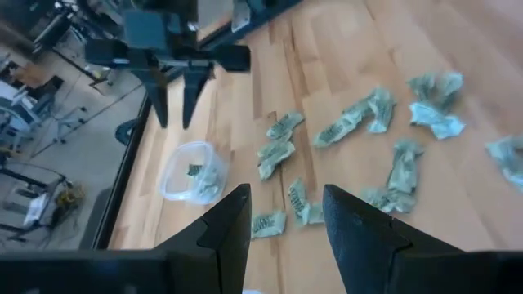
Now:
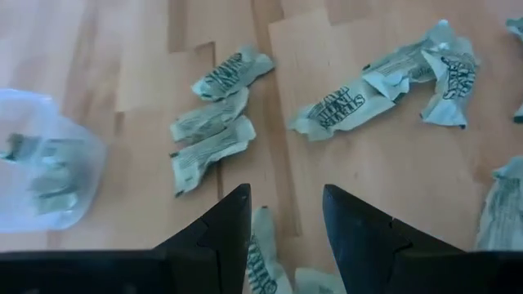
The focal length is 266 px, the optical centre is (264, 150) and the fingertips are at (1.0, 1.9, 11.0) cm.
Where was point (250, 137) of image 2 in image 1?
[292, 150]
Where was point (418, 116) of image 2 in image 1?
[366, 130]
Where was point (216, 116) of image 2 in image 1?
[277, 144]
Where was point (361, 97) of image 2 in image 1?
[341, 126]
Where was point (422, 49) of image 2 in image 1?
[368, 100]
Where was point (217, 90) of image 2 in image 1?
[278, 132]
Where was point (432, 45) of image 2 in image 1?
[372, 97]
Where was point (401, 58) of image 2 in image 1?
[359, 105]
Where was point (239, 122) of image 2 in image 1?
[287, 145]
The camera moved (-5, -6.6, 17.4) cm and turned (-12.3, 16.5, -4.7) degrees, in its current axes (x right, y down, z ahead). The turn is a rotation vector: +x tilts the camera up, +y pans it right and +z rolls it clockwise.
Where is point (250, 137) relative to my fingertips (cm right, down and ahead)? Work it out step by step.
Same point in image 1: (292, 150)
Lens distortion: small
Corrected for the turn = (292, 150) rotated by (12.3, -16.5, 4.7) degrees = (217, 90)
Disparity in y = 90 - 137 = -47 px
Pixels from centre = 90 - 150 = -60 px
Depth = (focal length × move down - pixels from centre × move ahead) / disparity = (266 × (-6.6) - (-60) × 17.4) / (-47) = (-1755.6 - (-1044)) / (-47) = -711.6 / (-47) = 15.1 cm
Right of the camera = (x - centre x) × depth / focal length = (250 - 264) × 15.1 / 266 = -0.8 cm
Down from the camera = (y - centre y) × depth / focal length = (137 - 150) × 15.1 / 266 = -0.7 cm
Offset = (right, down, depth) - fingertips = (-0.8, -0.7, 15.1) - (1.0, 1.9, 11.0) = (-1.8, -2.6, 4.1) cm
Would closing now pinch that exact spot? no
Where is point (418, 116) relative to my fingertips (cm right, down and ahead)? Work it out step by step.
Same point in image 1: (366, 130)
Lens distortion: small
Corrected for the turn = (366, 130) rotated by (12.3, -16.5, 4.7) degrees = (290, 79)
Disparity in x = 290 - 418 = -128 px
Pixels from centre = 290 - 264 = 26 px
Depth = (focal length × move right - pixels from centre × move ahead) / disparity = (266 × (-5) - 26 × 17.4) / (-128) = (-1330 - 452.4) / (-128) = -1782.4 / (-128) = 13.9 cm
Right of the camera ≈ 8.2 cm
Down from the camera ≈ -1.8 cm
Offset = (right, down, depth) - fingertips = (8.2, -1.8, 13.9) - (1.0, 1.9, 11.0) = (7.2, -3.7, 2.9) cm
Would closing now pinch that exact spot? no
